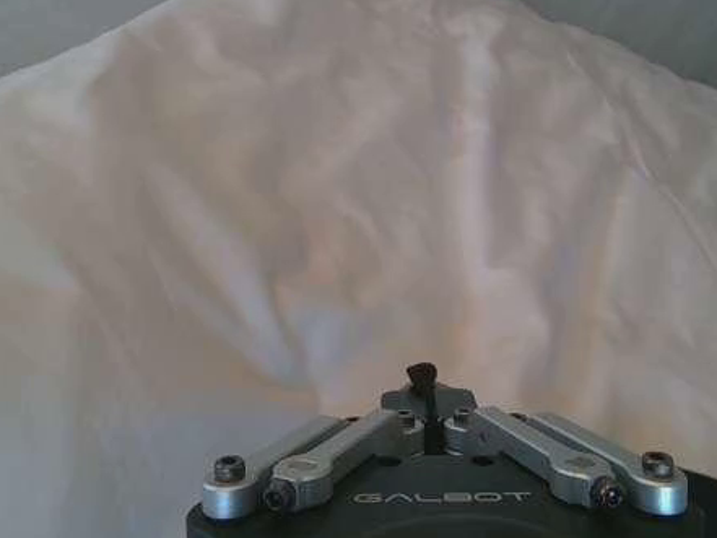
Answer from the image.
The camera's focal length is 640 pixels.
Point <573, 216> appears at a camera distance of 46.6 cm.
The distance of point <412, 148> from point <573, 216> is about 12.9 cm.
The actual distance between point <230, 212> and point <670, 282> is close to 31.2 cm.
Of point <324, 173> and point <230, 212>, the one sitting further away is point <324, 173>.
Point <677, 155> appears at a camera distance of 75.0 cm.
